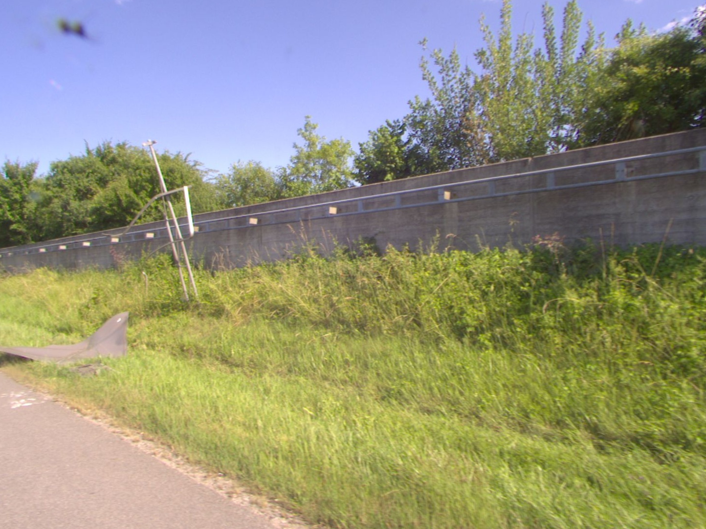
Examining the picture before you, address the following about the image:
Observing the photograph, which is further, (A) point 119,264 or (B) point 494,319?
(A) point 119,264

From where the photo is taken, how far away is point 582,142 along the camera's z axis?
24.1 feet

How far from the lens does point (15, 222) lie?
27.2 metres

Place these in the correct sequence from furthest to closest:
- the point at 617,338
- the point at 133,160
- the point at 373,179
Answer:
1. the point at 133,160
2. the point at 373,179
3. the point at 617,338

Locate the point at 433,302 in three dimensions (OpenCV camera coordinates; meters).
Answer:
(1.12, 0.51, 6.74)

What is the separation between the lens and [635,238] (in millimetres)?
6291

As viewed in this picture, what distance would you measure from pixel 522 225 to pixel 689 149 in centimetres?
212

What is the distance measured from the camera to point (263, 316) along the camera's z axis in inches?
344

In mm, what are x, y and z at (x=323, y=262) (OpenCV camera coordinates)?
(-580, -43, 9298)

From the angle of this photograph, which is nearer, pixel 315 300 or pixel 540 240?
pixel 540 240

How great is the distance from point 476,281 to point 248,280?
5238 mm

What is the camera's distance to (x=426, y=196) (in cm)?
822

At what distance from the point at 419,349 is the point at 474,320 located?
2.57ft

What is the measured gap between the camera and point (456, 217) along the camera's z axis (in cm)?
788

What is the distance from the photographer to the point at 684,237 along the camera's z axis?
5963mm

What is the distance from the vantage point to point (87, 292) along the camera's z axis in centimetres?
1392

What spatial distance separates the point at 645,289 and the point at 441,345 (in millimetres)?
2391

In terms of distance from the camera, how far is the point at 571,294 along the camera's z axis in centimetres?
564

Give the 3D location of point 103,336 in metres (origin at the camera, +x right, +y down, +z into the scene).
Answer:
(-5.30, 1.48, 9.95)

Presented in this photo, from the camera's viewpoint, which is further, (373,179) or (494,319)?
(373,179)

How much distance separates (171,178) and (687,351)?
16581 millimetres

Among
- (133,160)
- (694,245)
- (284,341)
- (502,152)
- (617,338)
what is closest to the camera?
(617,338)

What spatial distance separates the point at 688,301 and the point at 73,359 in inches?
333
